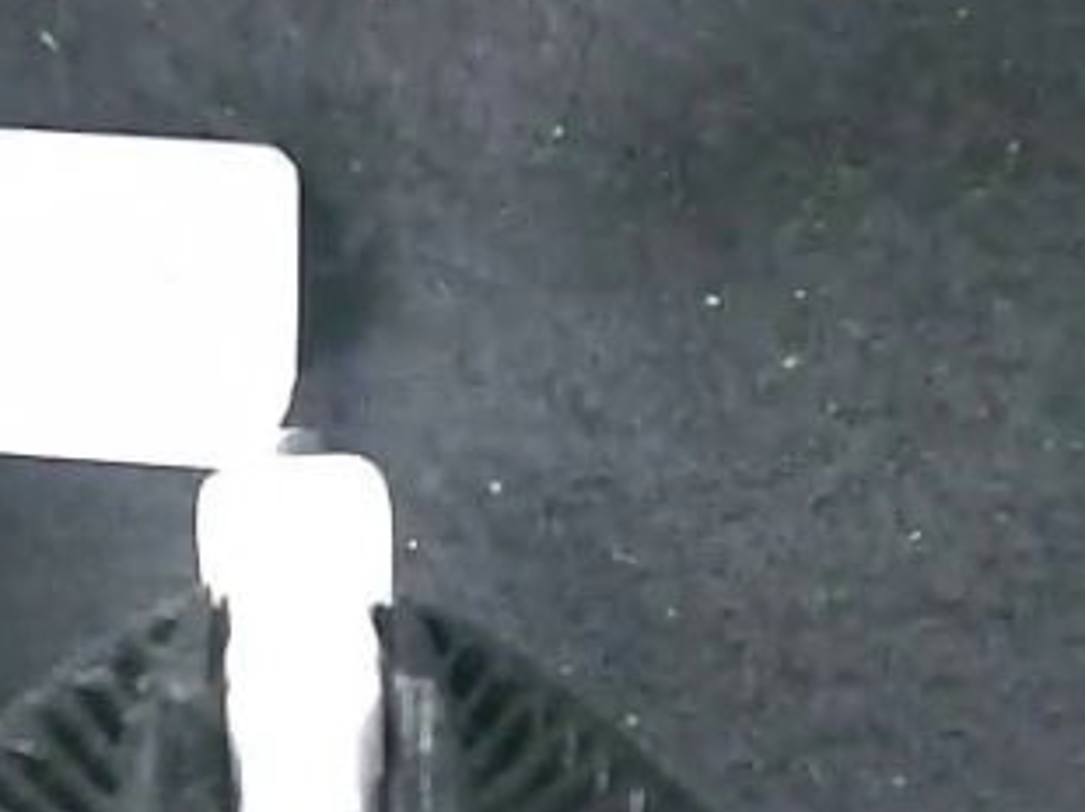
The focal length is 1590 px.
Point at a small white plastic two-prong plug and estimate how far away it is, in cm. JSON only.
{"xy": [295, 551], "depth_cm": 12.3}
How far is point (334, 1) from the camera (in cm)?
15.7
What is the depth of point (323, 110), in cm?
16.2
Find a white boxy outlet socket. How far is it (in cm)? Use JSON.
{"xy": [40, 295], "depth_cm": 15.2}
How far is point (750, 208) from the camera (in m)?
0.16
